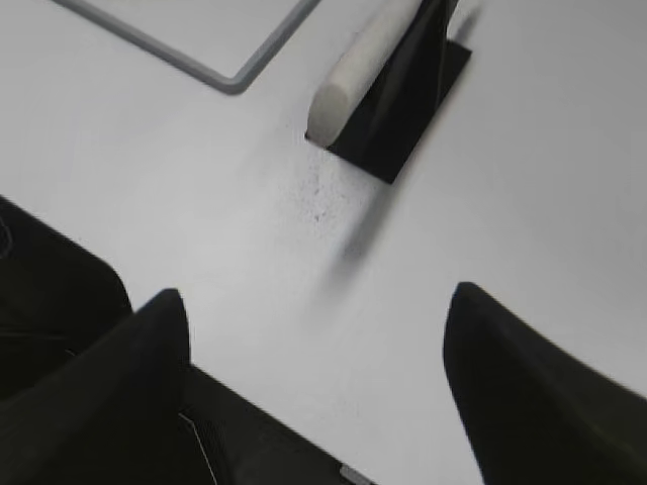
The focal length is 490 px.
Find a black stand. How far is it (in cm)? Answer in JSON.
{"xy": [380, 146], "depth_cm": 39.0}
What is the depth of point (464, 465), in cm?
30.9
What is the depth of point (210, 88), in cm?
40.1
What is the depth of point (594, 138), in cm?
41.6
